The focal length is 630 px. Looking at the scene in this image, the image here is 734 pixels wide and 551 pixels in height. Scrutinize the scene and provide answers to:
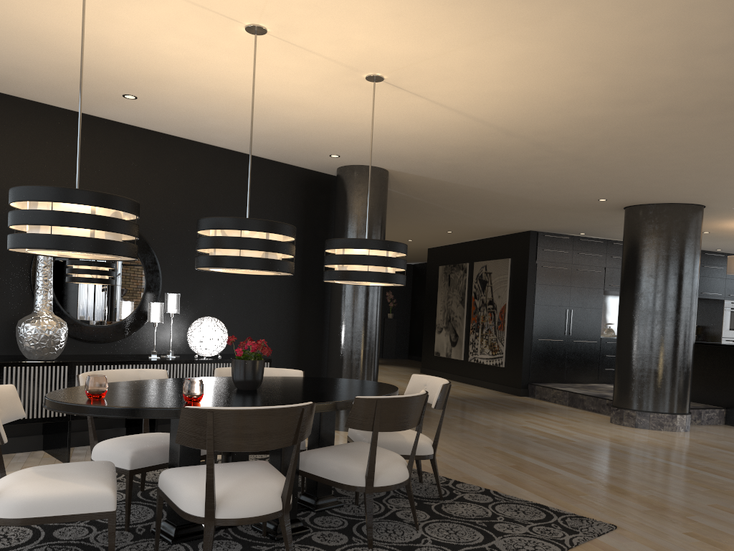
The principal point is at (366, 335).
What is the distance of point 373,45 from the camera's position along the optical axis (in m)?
3.58

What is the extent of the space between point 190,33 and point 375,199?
10.4 feet

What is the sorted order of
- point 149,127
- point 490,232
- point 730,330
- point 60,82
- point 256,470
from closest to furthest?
point 256,470 → point 60,82 → point 149,127 → point 490,232 → point 730,330

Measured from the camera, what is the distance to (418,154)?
233 inches

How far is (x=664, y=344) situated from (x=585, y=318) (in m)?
3.24

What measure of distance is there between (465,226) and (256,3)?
7471mm

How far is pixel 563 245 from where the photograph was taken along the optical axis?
10587 millimetres

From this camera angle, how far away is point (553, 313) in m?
10.6

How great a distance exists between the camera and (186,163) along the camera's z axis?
19.0ft

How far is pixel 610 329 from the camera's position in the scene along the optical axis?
11900 millimetres

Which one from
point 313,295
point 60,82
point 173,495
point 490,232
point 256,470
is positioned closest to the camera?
point 173,495

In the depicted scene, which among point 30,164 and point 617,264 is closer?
point 30,164

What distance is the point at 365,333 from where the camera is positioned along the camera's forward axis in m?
6.53

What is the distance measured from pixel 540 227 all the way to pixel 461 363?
11.0 feet

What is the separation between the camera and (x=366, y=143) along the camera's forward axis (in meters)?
5.62

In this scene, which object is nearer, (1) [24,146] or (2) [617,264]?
(1) [24,146]

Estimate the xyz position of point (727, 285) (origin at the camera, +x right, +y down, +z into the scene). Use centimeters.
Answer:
(682, -97, 1199)

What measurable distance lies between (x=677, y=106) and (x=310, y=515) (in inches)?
143

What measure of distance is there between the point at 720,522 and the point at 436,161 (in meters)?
3.91

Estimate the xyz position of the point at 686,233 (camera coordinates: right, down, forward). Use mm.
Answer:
(3815, -1225, 7559)

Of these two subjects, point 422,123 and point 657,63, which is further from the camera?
point 422,123

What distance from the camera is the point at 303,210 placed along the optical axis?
6731 millimetres

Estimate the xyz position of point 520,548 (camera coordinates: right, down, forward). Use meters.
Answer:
(0.82, 1.13, 3.36)
